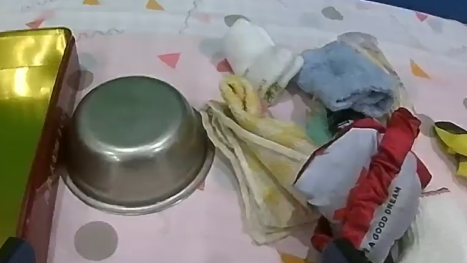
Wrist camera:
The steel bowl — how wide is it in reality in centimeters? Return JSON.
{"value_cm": 11.6}
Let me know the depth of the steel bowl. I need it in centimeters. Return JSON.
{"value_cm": 26.1}
